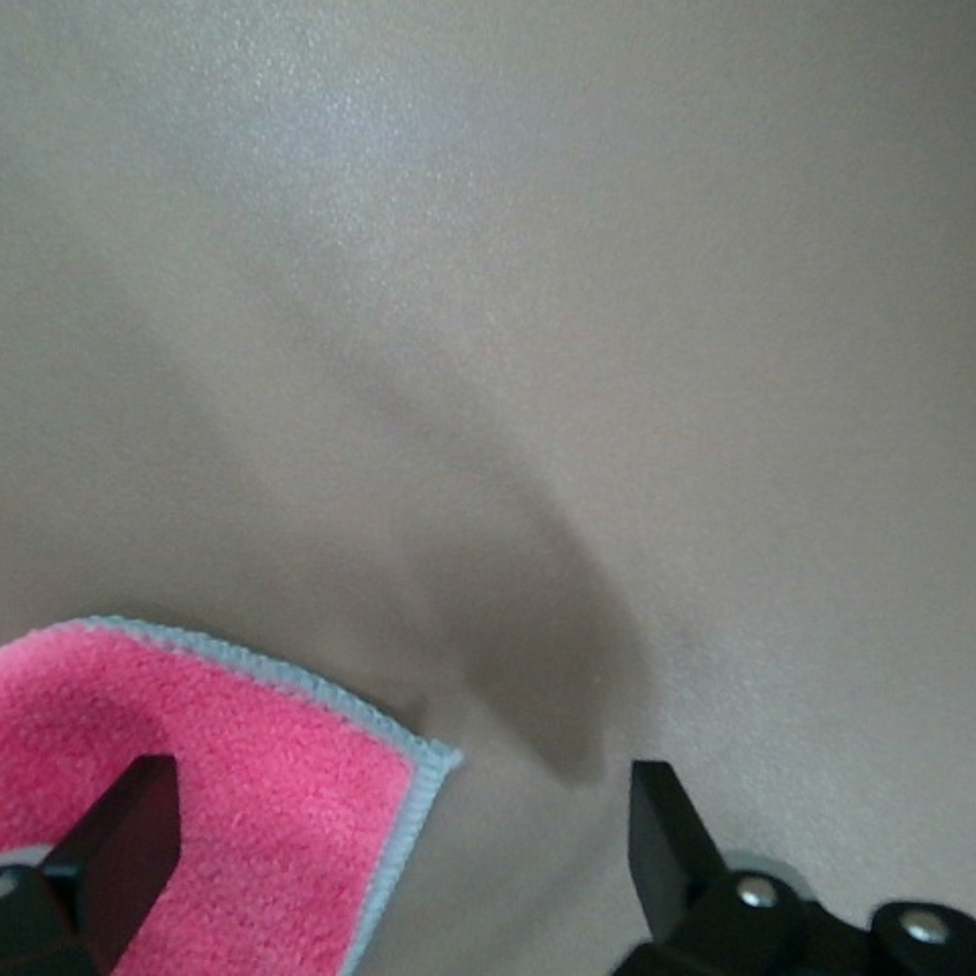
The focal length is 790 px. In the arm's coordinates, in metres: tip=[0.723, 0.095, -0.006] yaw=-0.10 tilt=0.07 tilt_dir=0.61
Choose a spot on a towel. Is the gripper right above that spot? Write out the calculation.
Towel: pixel (308, 791)
Spot straight below the gripper: (412, 777)
Offset right in the image ≈ -0.021 m
Offset up in the image ≈ 0.000 m
Image right, in the arm's axes = (cos(yaw), sin(yaw)) = (cos(-0.10), sin(-0.10)) = (0.995, -0.100)
Image up, in the arm's axes = (-sin(yaw), cos(yaw)) = (0.100, 0.995)
Move = offset right · image right + offset up · image up = -0.021 · (0.995, -0.100) + 0.000 · (0.100, 0.995) = (-0.021, 0.002) m
Goal = tip + move = (0.723, 0.095) + (-0.021, 0.002) = (0.702, 0.097) m
Length of the move = √((-0.021)² + 0.002²) = 0.021 m
Lined up (within 0.02 m)? 0.021 ≥ 0.02, so no
